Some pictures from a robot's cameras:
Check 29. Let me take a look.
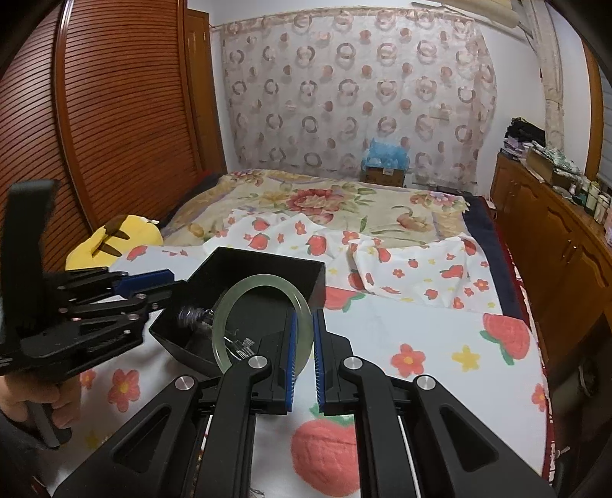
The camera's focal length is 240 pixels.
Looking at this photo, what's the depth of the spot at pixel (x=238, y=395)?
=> Around 6.2 centimetres.
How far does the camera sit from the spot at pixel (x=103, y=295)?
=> Around 14.2 centimetres.
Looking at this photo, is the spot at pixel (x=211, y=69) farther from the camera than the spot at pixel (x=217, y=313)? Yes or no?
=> Yes.
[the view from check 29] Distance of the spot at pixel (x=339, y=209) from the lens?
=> Around 102.2 centimetres.
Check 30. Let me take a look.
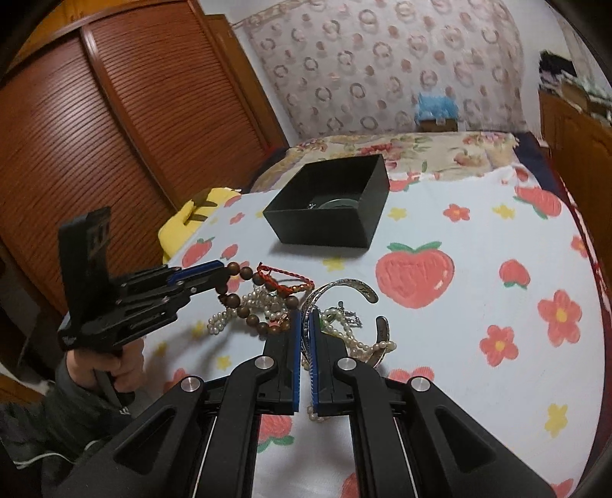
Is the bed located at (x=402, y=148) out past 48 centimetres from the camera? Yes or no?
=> Yes.
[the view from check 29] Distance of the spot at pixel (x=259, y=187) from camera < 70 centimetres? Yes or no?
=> No.
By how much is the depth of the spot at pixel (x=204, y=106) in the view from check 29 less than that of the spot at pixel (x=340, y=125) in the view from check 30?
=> 35.3 centimetres.
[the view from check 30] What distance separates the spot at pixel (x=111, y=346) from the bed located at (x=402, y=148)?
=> Around 127.5 centimetres.
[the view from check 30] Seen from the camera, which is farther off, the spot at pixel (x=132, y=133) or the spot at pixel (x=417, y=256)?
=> The spot at pixel (x=132, y=133).
